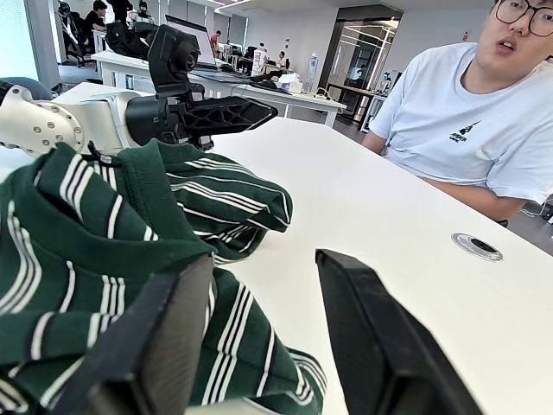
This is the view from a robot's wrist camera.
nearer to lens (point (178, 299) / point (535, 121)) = point (178, 299)
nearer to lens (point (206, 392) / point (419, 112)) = point (206, 392)
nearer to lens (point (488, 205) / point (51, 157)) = point (51, 157)
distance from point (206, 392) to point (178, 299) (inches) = 2.9
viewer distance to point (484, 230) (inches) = 15.2
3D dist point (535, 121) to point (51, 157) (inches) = 36.5
